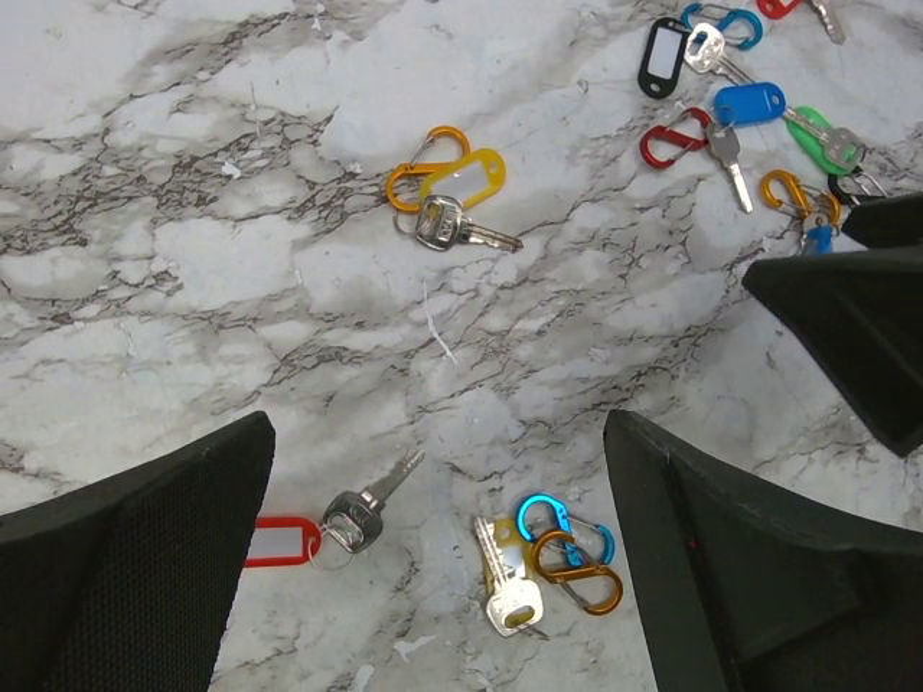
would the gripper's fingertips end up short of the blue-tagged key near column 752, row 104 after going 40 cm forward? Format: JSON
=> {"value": false}
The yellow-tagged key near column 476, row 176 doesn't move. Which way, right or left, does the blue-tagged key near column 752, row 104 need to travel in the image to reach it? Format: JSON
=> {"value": "left"}
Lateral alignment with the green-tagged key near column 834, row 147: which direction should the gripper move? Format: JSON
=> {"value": "right"}
